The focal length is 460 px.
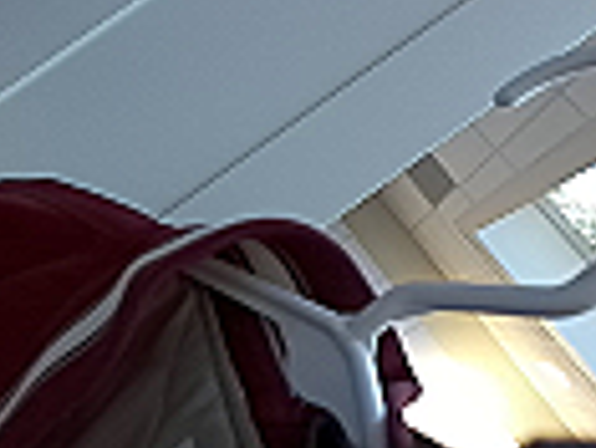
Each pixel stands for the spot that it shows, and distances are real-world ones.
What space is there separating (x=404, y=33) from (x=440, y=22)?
0.035 metres

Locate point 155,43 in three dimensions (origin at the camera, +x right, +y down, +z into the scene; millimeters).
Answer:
(-137, -173, 435)

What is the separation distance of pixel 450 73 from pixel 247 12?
20.0 centimetres

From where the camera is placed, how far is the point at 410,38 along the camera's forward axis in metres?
0.444

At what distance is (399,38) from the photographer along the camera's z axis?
1.457 ft

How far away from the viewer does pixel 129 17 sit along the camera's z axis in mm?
435

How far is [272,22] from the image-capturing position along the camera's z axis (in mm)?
439

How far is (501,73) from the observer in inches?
17.41

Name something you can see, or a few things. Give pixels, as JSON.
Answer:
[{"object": "maroon garment", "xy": [2, 308]}, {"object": "white hanger", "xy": [461, 297]}]

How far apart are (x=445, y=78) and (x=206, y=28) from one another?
0.754 feet

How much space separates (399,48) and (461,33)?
5.9 centimetres

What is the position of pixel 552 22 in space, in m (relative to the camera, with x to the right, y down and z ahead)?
(0.242, -0.192, 0.458)

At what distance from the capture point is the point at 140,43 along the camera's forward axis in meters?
0.434

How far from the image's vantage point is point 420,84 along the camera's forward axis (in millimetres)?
437

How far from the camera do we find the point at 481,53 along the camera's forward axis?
44.0cm
